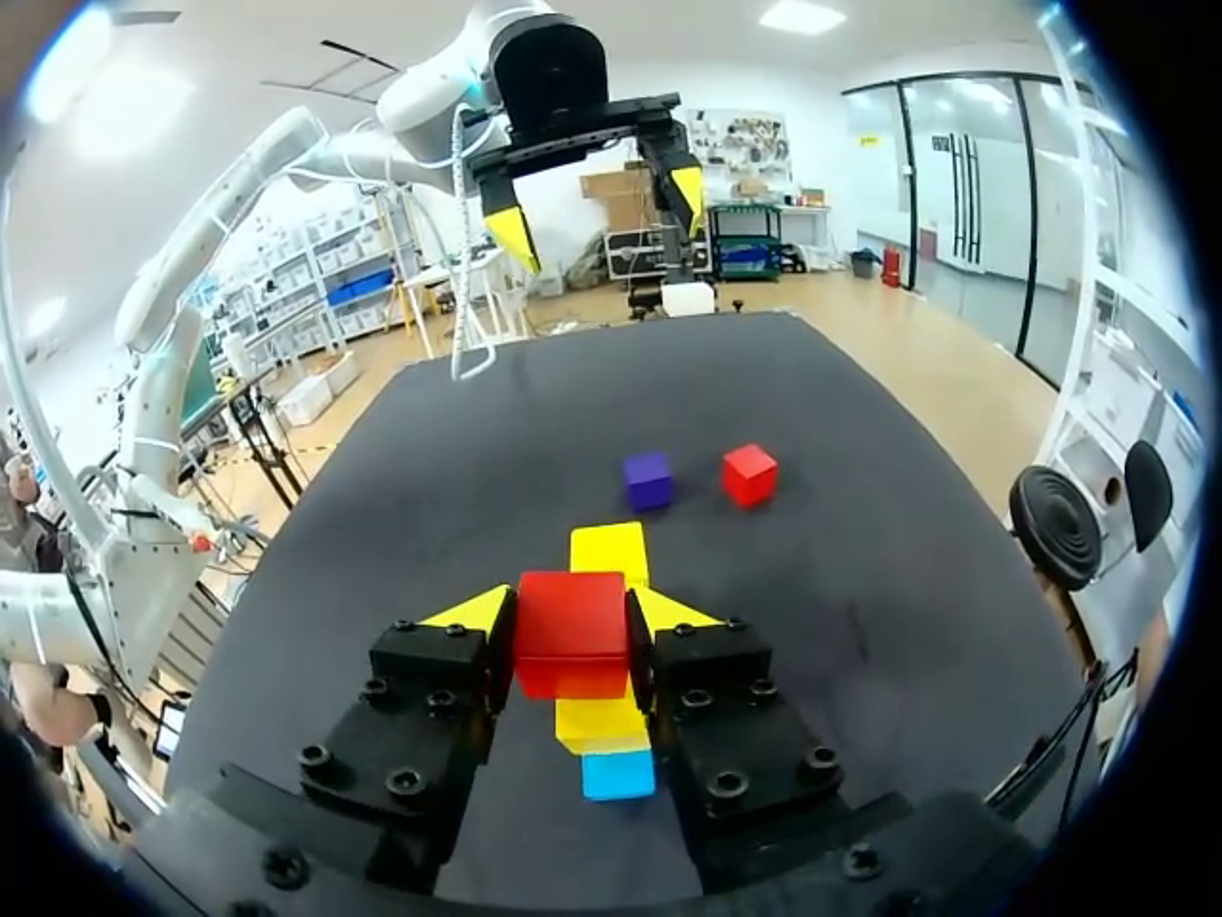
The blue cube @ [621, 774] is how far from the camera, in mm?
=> approximately 126 mm
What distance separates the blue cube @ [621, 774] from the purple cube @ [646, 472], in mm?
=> approximately 202 mm
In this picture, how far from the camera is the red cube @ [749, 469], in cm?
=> approximately 27.1 cm
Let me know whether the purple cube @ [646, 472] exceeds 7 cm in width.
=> no
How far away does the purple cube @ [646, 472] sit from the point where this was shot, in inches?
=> approximately 11.3 in
